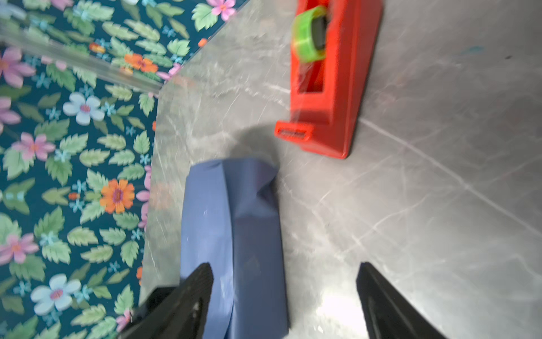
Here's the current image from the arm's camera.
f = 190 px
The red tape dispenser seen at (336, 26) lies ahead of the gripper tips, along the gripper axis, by 11.7 centimetres.
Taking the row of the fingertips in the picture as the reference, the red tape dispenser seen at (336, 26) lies above it.
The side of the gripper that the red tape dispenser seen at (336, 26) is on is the right.
